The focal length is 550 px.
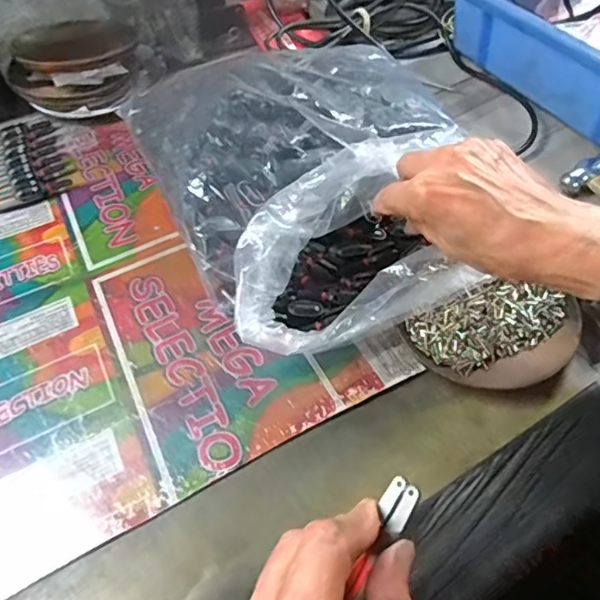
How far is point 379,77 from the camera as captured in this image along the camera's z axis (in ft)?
1.508

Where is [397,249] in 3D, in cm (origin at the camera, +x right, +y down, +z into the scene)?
(7.1, -3.7, 39.2)

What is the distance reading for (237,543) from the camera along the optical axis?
0.963 ft

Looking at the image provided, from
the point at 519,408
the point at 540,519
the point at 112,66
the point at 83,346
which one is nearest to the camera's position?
the point at 540,519

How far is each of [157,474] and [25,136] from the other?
357mm

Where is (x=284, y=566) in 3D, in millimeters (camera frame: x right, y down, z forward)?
(-5, 96, 206)

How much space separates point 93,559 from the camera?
296 mm

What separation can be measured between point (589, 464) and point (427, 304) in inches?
4.99

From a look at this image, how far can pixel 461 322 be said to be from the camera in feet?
1.115

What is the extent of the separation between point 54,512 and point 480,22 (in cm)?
51.8

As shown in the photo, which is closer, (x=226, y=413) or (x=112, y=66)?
(x=226, y=413)

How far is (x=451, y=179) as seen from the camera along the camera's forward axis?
28.8 cm

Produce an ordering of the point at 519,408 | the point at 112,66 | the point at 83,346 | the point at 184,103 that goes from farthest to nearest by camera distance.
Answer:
the point at 112,66, the point at 184,103, the point at 83,346, the point at 519,408

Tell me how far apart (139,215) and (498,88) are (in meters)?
0.362

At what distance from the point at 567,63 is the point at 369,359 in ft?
1.002

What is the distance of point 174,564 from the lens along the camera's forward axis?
0.288m

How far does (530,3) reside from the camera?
54.1 centimetres

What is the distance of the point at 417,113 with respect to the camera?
42.8 cm

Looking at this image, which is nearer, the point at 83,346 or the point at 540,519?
the point at 540,519

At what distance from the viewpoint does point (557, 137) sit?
0.471 m

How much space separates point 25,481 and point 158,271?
15.7 cm

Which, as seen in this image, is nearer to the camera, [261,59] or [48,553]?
[48,553]

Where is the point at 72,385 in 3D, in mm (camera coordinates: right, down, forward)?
(-141, 53, 360)
